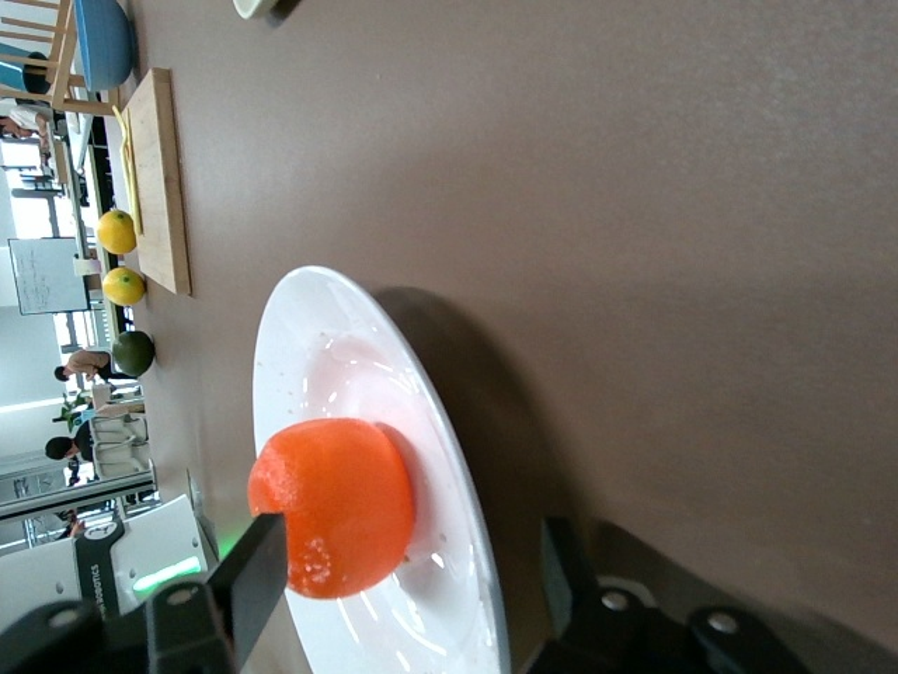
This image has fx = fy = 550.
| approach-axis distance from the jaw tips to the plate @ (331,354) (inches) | 3.8 |
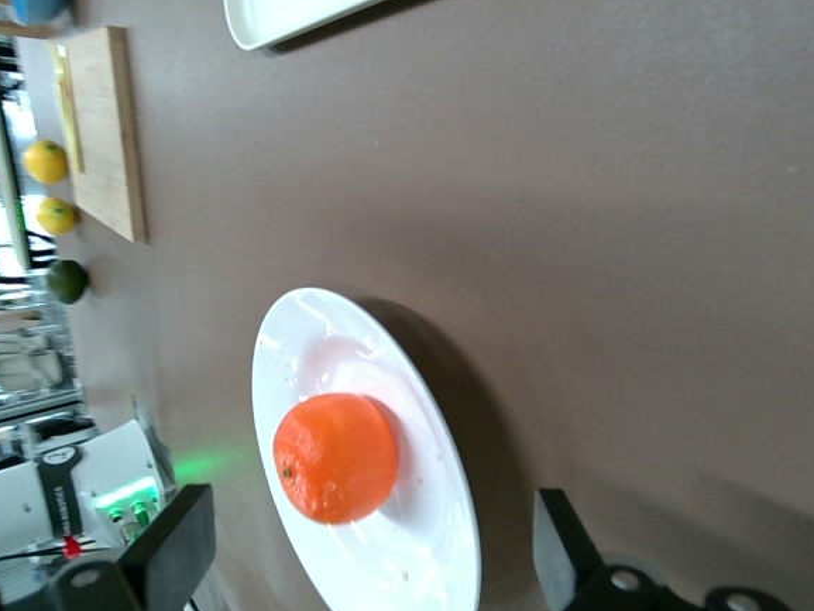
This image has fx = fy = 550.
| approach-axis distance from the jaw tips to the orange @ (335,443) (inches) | 4.9 |
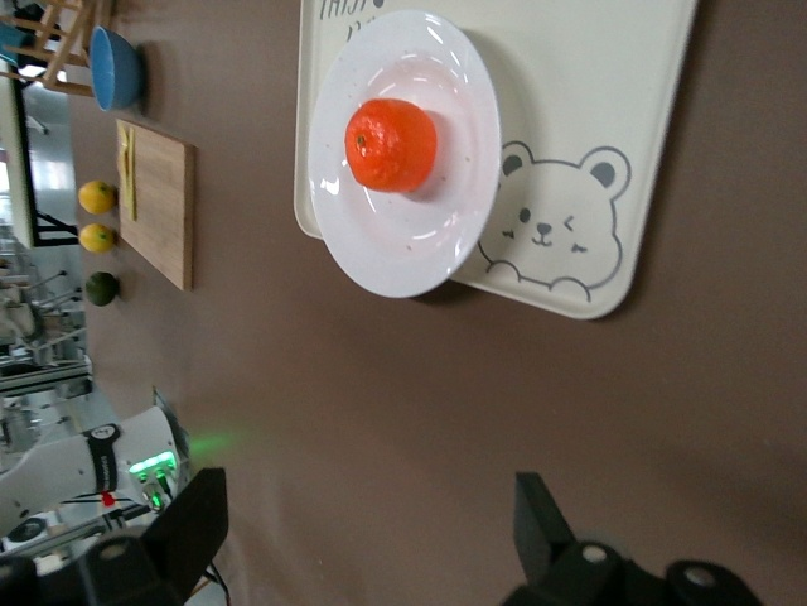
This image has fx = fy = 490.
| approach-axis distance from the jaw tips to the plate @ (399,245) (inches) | 11.6 |
